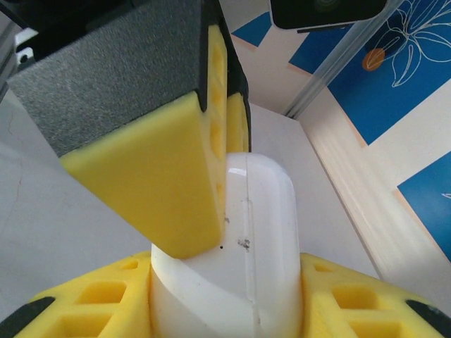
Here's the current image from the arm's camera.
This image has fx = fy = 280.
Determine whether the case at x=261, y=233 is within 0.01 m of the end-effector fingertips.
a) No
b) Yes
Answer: a
